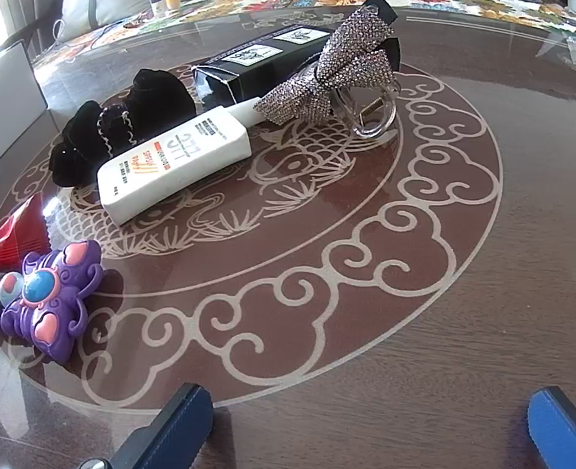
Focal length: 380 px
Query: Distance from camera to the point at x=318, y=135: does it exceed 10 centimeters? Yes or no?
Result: yes
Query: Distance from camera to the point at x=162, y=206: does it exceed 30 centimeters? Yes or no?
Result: no
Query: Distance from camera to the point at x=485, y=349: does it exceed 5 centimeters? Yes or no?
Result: yes
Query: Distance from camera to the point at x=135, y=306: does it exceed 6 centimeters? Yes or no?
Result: yes
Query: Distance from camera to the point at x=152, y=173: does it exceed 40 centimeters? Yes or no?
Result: no
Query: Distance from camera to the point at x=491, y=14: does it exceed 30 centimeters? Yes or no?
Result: yes
